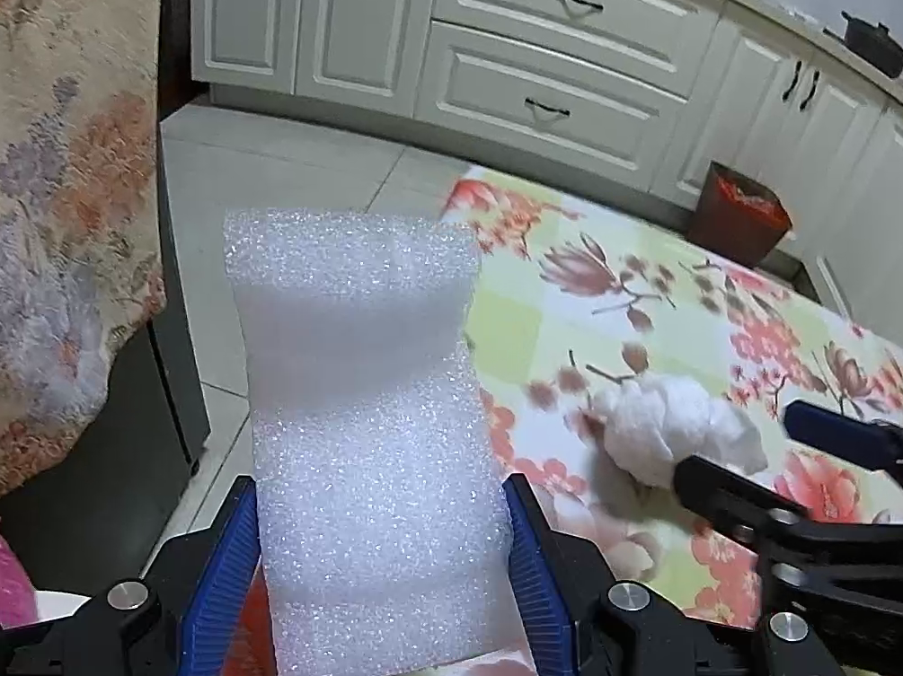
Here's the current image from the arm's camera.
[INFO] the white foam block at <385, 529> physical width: 5 cm
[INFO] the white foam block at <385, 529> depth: 11 cm
